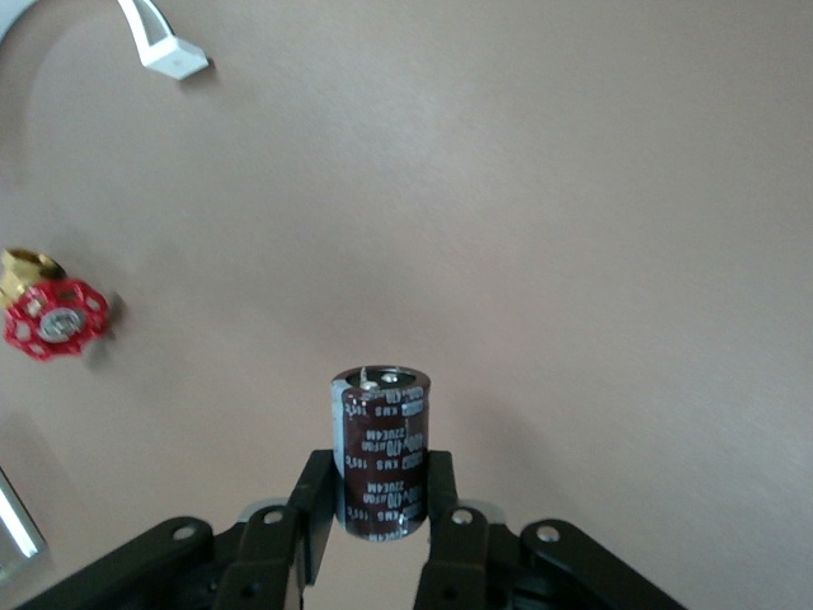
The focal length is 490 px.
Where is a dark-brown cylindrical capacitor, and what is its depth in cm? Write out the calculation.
Pixel: (379, 400)
Opposite edges: (381, 366), (381, 540)
Apparent size = 540 - 366 = 174 px
Physical size ≈ 5.1 cm
Distance from the camera = focal length × physical size / apparent size = 490 × 5.1 / 174 = 14.4 cm
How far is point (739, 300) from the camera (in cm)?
22.2
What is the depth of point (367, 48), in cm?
25.8
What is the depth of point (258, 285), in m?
0.280
